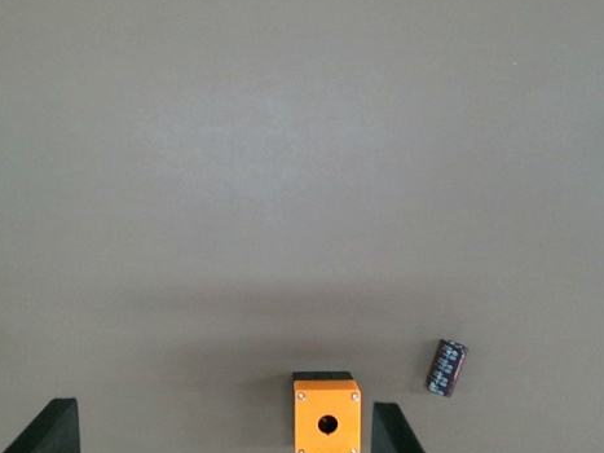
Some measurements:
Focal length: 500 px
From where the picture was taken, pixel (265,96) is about 59.0 centimeters away.
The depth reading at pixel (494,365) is 62.7 centimeters.
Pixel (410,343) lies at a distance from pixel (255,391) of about 19.8 centimeters.
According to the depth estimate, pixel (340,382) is 57.8 centimeters from the camera.
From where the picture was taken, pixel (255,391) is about 60.8 centimeters away.
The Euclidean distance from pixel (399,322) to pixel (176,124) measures 35.7 centimeters.
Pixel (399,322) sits 61.6 centimeters from the camera.
